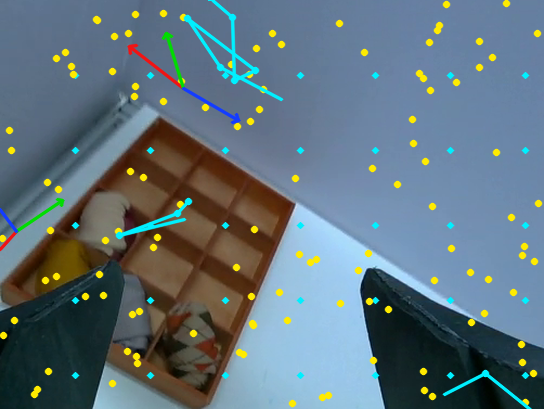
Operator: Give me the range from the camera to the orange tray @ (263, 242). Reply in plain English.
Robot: It's about 25.4 inches away.
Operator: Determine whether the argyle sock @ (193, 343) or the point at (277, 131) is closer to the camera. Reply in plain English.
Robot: The argyle sock @ (193, 343).
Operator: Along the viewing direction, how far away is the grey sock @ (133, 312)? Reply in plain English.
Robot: Looks like 18.2 inches.
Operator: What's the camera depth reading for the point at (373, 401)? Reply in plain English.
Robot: 24.3 inches, roughly.
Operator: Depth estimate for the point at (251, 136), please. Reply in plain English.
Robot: About 26.9 inches.
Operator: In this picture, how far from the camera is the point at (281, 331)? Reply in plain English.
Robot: About 24.1 inches from the camera.
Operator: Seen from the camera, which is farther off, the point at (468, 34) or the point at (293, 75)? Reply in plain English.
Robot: The point at (293, 75) sits farther back.
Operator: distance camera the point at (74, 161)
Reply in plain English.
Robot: Roughly 24.3 inches from the viewpoint.
